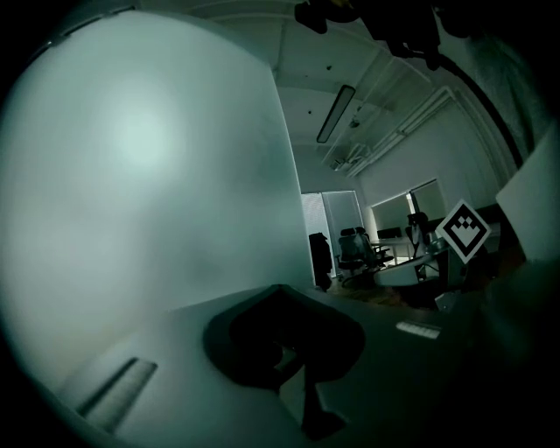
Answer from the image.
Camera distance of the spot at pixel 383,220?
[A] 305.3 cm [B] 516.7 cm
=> A
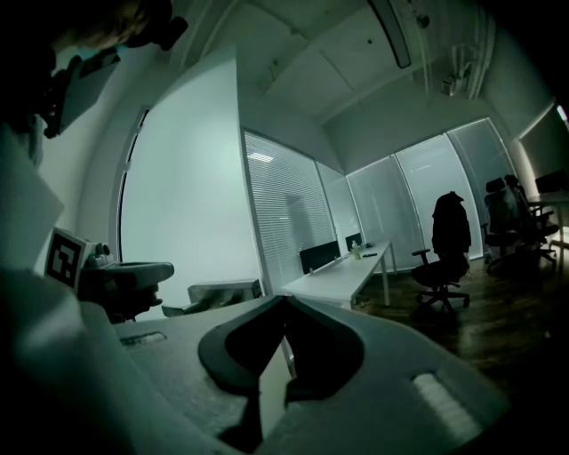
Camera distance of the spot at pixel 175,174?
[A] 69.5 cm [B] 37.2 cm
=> A
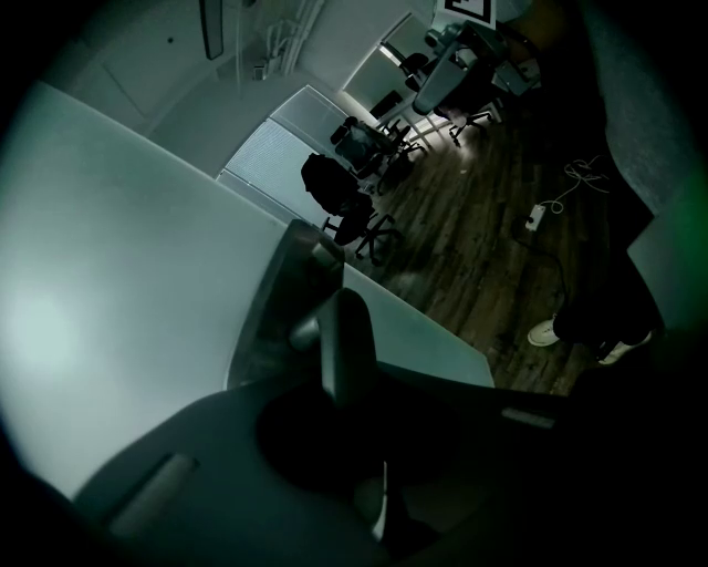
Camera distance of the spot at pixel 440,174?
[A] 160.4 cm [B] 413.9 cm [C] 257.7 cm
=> A
